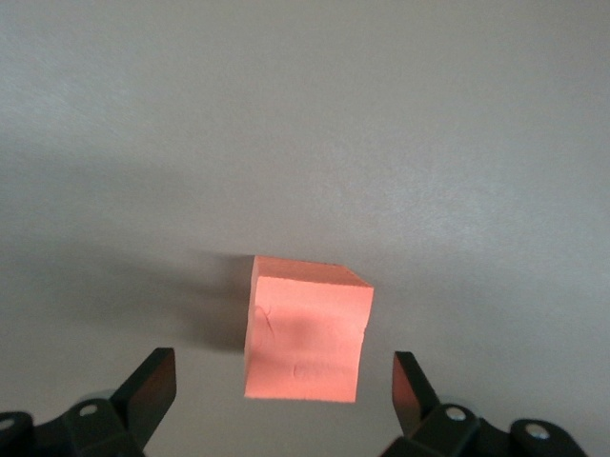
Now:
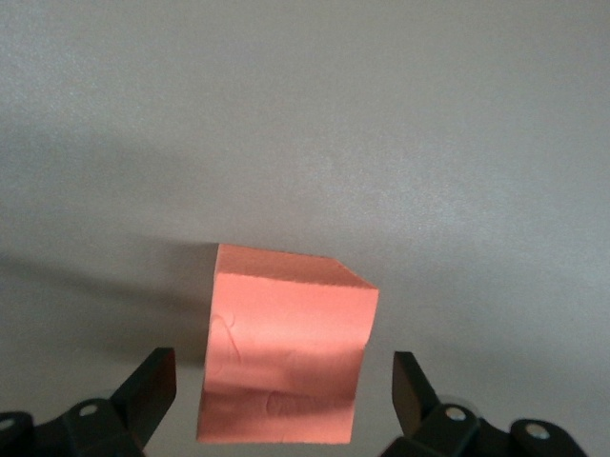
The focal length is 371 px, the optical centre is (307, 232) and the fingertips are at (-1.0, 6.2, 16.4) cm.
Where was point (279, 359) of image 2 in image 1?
[302, 337]
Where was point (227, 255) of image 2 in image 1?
[262, 264]
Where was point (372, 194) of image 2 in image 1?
[373, 214]
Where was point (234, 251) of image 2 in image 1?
[267, 261]
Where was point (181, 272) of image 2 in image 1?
[227, 277]
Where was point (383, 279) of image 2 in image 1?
[383, 282]
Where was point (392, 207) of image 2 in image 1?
[389, 224]
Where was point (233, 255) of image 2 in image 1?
[266, 264]
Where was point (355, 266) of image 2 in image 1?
[360, 271]
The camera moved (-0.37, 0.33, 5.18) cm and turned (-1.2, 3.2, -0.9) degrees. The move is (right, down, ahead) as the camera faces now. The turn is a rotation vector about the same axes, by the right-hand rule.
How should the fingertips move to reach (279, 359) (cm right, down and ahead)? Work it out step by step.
Same point in image 1: (302, 337)
Lens distortion: small
Corrected for the turn = (302, 337) rotated by (1.2, -3.2, 0.9) degrees = (280, 329)
Parallax in y = 329 - 359 = -30 px
Pixels from centre = 329 - 232 = 97 px
Depth = (focal length * move down - pixels from centre * move ahead) / parallax = (371 * 0.33 - 97 * 5.18) / (-30) = (122.43 - 502.46) / (-30) = -380.03 / (-30) = 12.7 cm
Right of the camera = (x - centre x) * depth / focal length = (279 - 307) * 12.7 / 371 = -1.0 cm
Down from the camera = (y - centre y) * depth / focal length = (359 - 232) * 12.7 / 371 = 4.3 cm
Offset = (right, down, depth) - fingertips = (-1.0, 4.3, 12.7) - (-1.0, 6.2, 16.4) = (0.0, -1.9, -3.7) cm
Between the fingers? no
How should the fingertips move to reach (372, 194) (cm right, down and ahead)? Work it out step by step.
Same point in image 1: (373, 214)
Lens distortion: small
Corrected for the turn = (373, 214) rotated by (1.2, -3.2, 0.9) degrees = (352, 207)
Parallax in x = 352 - 372 = -20 px
Pixels from centre = 352 - 307 = 45 px
Depth = (focal length * move right - pixels from centre * move ahead) / parallax = (371 * (-0.37) - 45 * 5.18) / (-20) = (-137.27 - 233.1) / (-20) = -370.37 / (-20) = 18.5 cm
Right of the camera = (x - centre x) * depth / focal length = (372 - 307) * 18.5 / 371 = 3.2 cm
Down from the camera = (y - centre y) * depth / focal length = (194 - 232) * 18.5 / 371 = -1.9 cm
Offset = (right, down, depth) - fingertips = (3.2, -1.9, 18.5) - (-1.0, 6.2, 16.4) = (4.2, -8.1, 2.1) cm
Between the fingers? no
